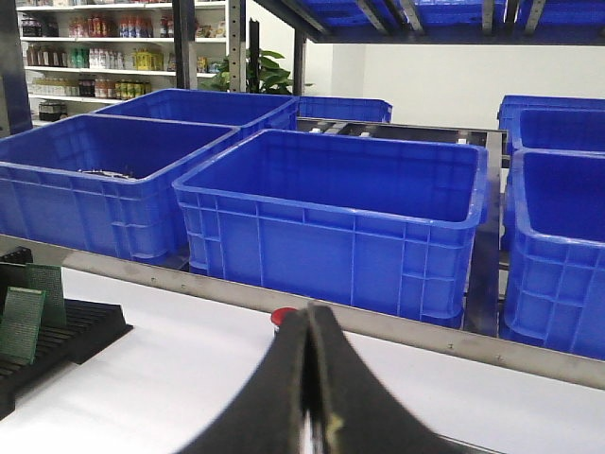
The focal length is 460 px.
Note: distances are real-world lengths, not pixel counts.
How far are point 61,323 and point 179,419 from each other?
0.212 meters

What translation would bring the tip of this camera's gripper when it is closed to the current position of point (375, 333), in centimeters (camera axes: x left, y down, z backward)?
(-10.1, 12.8, -52.3)

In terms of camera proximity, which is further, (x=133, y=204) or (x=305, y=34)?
(x=305, y=34)

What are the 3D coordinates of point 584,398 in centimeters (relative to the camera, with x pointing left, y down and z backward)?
(-32.1, 20.5, -52.8)

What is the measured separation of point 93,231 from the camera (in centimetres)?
78.2

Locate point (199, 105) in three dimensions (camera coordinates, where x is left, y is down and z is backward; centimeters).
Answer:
(28.6, -31.8, -133.8)

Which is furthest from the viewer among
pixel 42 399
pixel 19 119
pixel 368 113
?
pixel 368 113

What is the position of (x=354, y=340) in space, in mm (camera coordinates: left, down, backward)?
(-74, 167, -626)

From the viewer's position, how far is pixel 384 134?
1502 millimetres

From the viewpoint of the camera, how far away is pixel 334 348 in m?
0.091

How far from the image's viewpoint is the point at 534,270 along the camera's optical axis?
21.09 inches

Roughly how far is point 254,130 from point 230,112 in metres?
0.333

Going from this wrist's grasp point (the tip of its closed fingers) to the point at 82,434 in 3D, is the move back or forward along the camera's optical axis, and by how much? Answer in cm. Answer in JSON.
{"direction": "forward", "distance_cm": 34.4}

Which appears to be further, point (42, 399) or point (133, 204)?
point (133, 204)

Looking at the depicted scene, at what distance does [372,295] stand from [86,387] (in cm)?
36.5

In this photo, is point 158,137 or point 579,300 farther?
point 158,137

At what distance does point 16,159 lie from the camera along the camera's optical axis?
95.1cm

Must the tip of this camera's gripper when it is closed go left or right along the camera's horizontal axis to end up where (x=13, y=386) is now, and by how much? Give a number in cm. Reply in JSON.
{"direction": "left", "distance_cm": 30.1}

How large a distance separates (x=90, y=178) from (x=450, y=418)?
598mm

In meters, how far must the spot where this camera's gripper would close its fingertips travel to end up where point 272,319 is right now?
0.431

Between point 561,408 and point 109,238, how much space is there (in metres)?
0.679

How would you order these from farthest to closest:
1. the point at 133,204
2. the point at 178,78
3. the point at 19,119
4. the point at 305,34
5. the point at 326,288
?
the point at 305,34
the point at 178,78
the point at 19,119
the point at 133,204
the point at 326,288

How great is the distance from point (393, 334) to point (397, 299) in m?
0.050

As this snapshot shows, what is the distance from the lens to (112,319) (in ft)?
2.017

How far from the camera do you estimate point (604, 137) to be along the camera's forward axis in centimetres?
99.6

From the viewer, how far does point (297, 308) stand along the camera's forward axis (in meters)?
0.675

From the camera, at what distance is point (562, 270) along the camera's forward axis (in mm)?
520
